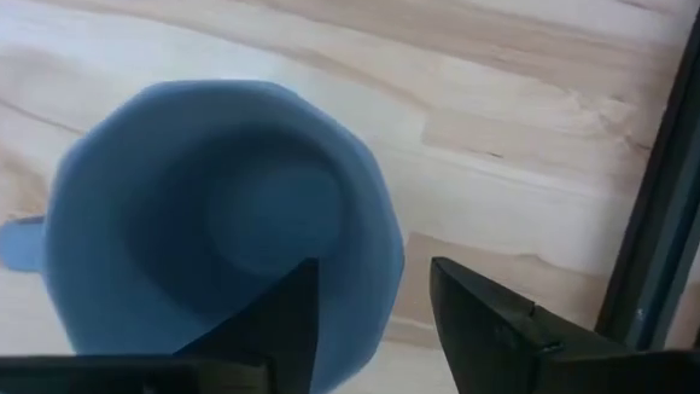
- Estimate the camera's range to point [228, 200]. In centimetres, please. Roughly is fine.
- 18 centimeters from the camera.
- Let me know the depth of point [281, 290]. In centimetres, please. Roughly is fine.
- 8 centimeters or so.
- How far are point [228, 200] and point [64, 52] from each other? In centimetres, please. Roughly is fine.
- Roughly 11 centimeters.
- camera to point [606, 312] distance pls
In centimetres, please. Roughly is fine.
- Roughly 20 centimeters.
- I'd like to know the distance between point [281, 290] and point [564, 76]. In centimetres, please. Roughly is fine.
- I get 18 centimeters.
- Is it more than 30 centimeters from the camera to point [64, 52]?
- Nope
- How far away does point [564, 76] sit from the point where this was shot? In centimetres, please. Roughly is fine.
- About 19 centimeters.
